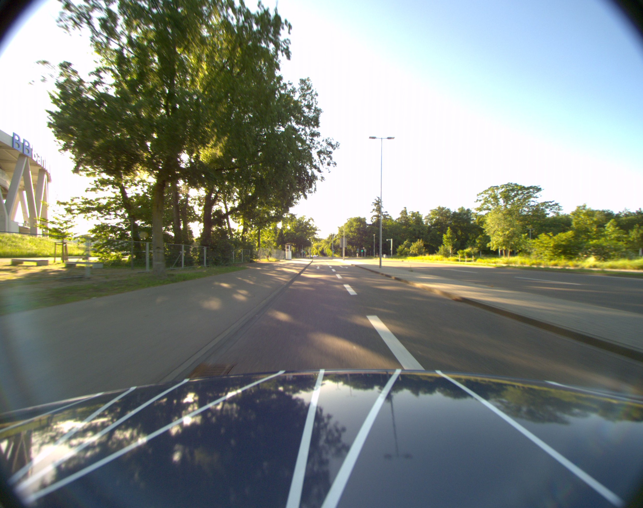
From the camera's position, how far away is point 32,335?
425cm

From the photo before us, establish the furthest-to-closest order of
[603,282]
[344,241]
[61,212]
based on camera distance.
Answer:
[344,241]
[61,212]
[603,282]

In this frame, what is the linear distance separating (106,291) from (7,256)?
3988 cm

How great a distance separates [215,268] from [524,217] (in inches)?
3309

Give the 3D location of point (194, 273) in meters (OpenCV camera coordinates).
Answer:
(-9.01, 1.17, 15.81)

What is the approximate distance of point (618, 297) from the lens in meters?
7.07

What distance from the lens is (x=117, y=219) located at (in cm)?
2056

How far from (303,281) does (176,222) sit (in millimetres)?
15242

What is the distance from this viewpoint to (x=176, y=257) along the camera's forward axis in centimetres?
1989

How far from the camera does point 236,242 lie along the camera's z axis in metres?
32.9

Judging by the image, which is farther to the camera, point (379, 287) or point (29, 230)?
point (29, 230)

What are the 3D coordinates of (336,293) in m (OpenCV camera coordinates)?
(0.58, 1.54, 9.36)

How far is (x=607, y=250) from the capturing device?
18.7 m

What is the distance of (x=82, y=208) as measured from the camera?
21.4 m

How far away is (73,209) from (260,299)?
989 inches

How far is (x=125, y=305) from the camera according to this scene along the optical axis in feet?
21.9

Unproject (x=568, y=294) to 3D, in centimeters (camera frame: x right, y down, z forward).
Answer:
(835, 129, 767)

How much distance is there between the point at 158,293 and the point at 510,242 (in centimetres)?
3405

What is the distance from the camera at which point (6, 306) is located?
576cm

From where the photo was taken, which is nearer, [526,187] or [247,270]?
[247,270]

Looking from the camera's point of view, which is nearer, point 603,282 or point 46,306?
point 46,306

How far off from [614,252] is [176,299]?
3077cm

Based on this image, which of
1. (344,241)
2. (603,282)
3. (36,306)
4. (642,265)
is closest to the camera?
(36,306)
